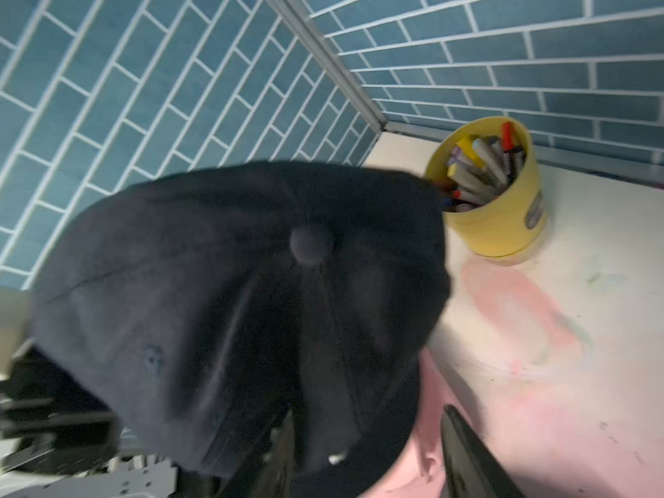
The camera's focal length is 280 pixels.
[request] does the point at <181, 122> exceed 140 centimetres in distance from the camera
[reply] no
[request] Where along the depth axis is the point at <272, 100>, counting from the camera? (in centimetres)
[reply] About 63.9 centimetres.
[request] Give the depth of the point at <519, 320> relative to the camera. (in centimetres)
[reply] About 33.6 centimetres.
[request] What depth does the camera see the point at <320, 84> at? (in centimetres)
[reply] Close to 66.8 centimetres.
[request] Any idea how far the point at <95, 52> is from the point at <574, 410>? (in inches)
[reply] I'd say 32.1 inches.
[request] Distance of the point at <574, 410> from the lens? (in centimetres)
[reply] Its depth is about 26.8 centimetres.
